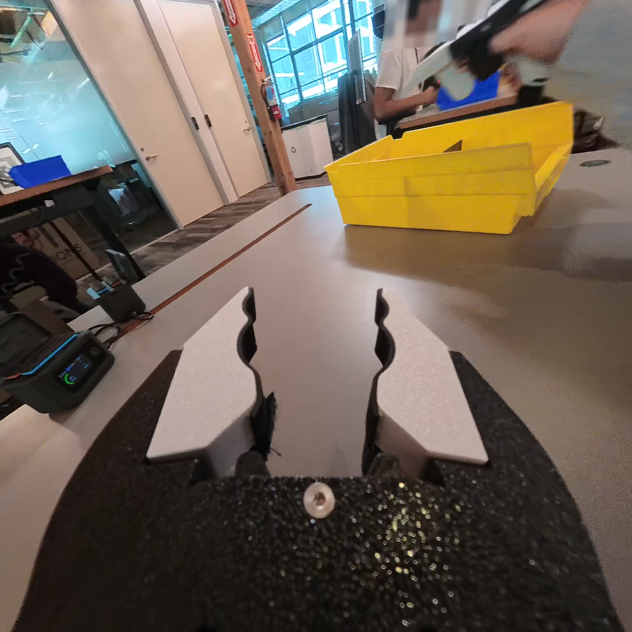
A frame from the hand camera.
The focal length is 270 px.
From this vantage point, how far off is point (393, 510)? 0.049 m
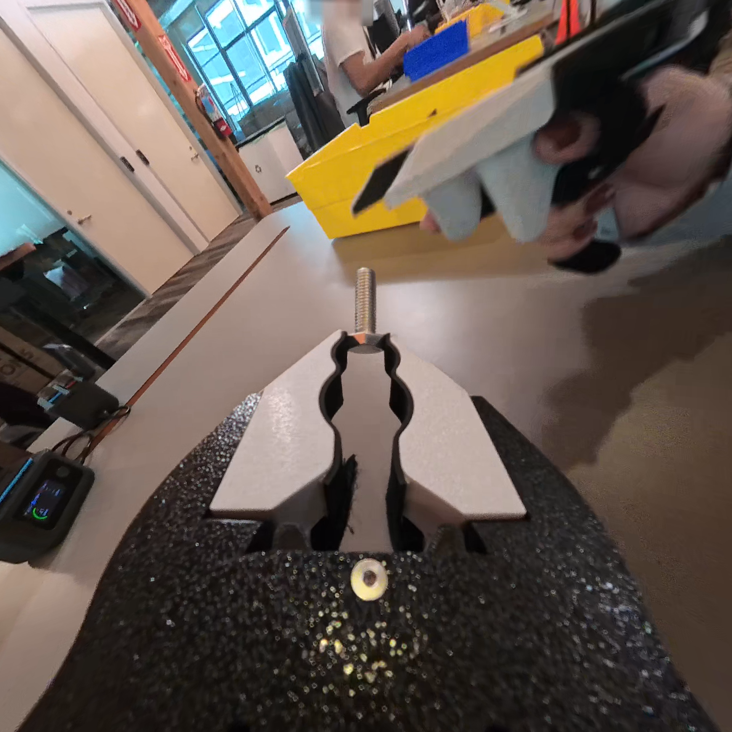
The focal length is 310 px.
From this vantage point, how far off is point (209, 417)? 0.295 m
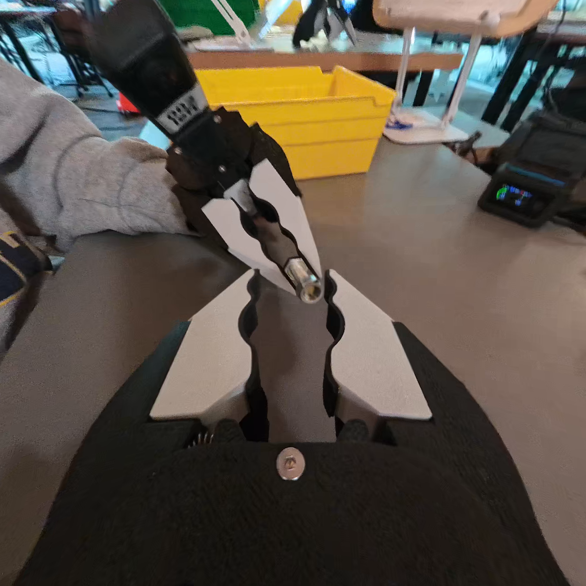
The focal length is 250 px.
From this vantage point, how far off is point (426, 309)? 0.219 m
